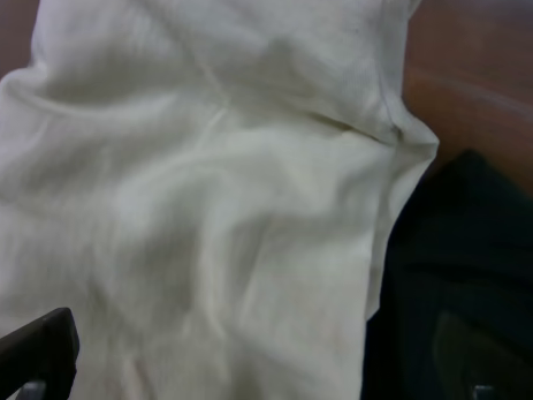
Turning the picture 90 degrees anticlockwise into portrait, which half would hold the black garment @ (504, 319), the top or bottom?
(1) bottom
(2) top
2
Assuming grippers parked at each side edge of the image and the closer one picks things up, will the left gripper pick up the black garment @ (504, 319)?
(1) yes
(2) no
2
